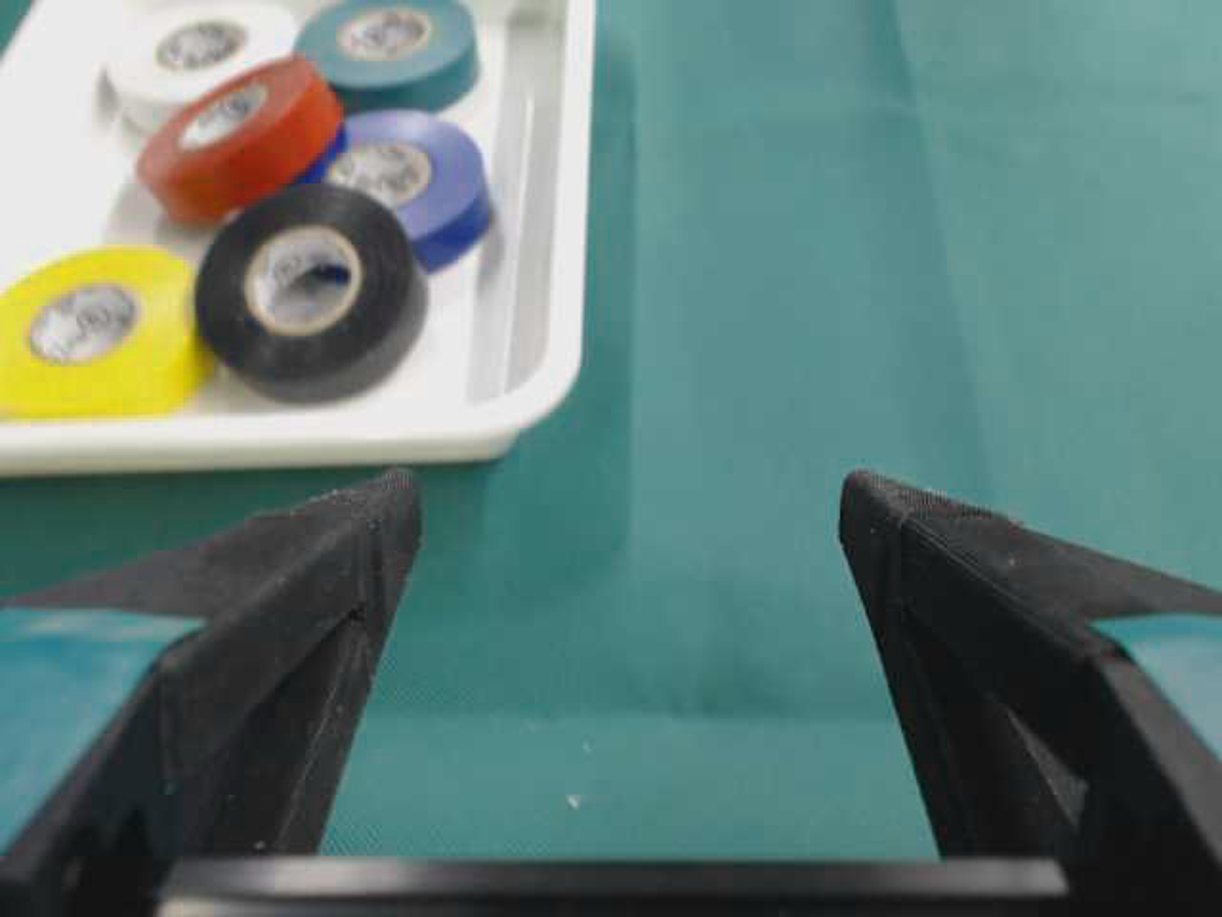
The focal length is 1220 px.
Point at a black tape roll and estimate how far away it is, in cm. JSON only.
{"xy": [312, 295], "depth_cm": 41.3}
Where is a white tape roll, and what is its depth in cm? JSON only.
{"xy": [184, 48], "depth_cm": 48.5}
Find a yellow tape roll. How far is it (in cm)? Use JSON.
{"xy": [100, 342], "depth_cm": 40.0}
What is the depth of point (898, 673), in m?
0.142
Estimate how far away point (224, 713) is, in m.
0.107
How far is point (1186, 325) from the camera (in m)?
0.385
